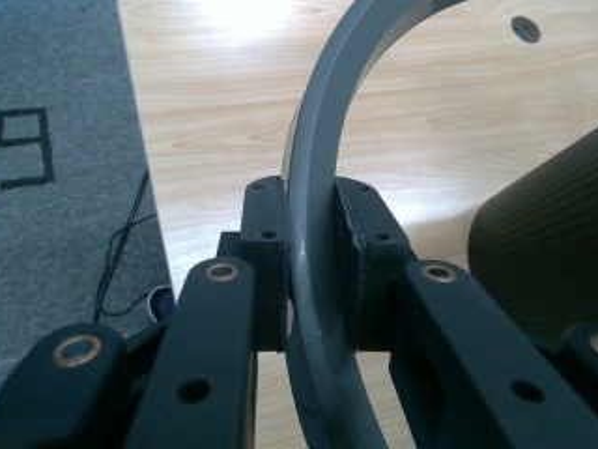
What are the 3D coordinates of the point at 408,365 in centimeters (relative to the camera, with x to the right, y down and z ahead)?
(2.1, 2.7, 7.9)

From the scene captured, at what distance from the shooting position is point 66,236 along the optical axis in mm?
921

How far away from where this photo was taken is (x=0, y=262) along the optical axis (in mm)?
865

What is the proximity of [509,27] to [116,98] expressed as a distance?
0.927 m

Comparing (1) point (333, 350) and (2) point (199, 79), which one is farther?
(2) point (199, 79)

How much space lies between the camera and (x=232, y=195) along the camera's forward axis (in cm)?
38.9

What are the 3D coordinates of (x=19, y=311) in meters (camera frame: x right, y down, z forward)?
(-0.602, 0.187, 0.845)

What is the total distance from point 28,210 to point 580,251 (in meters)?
1.038

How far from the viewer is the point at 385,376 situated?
0.370m

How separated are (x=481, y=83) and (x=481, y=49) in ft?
0.191

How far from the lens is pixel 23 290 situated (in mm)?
859

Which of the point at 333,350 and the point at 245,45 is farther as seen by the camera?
the point at 245,45

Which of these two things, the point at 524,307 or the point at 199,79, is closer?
the point at 524,307

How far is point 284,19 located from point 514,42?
13.16 inches

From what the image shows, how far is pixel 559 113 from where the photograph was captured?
55.2cm

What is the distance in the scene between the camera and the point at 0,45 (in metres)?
1.030

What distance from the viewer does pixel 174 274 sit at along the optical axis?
0.351 metres

